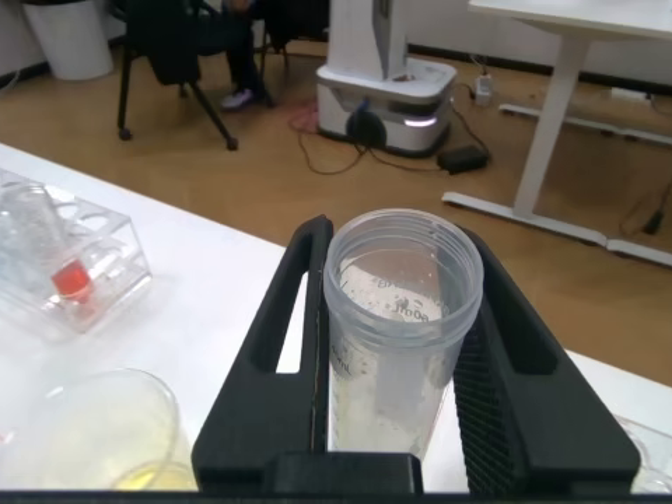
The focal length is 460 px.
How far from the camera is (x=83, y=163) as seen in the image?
2.04 metres

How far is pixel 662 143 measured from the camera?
6.889ft

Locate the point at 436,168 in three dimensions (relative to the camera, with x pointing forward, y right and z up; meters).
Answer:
(1.948, 0.433, 0.358)

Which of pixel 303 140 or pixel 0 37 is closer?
pixel 303 140

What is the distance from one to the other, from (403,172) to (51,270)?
167.7 centimetres

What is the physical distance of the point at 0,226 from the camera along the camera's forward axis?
44.2cm

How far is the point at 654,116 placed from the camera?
2.33m

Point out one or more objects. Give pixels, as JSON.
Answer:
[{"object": "clear test tube", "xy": [399, 315]}]

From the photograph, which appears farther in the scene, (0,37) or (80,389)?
(0,37)

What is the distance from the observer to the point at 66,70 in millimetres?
2756

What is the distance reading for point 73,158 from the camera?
206.4 centimetres

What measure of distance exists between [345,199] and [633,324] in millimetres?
1050

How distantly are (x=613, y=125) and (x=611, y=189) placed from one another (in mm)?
648

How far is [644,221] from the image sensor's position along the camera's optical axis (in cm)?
165.5

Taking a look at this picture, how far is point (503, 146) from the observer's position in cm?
210.1

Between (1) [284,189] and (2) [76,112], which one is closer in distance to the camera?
(1) [284,189]

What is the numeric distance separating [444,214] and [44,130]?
6.575 ft

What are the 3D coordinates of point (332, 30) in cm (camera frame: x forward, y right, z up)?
(192.5, -1.2, 93.6)
